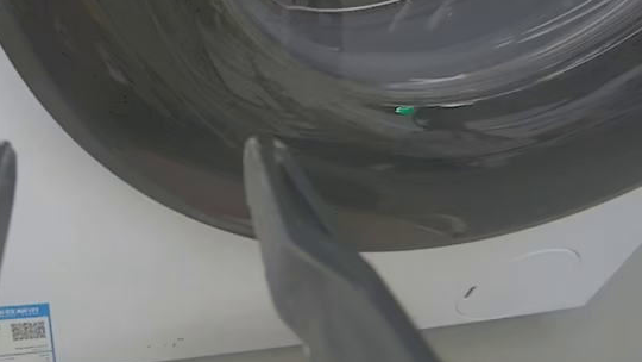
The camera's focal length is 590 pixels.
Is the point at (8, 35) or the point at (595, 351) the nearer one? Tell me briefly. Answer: Closer: the point at (8, 35)
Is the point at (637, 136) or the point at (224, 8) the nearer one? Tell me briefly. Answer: Closer: the point at (224, 8)
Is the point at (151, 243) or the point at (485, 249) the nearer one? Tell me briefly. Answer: Closer: the point at (151, 243)
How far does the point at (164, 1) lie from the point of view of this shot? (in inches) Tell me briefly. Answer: The camera is 9.9 inches from the point at (164, 1).
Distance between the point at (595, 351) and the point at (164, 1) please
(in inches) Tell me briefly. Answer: Roughly 23.8 inches in a straight line.
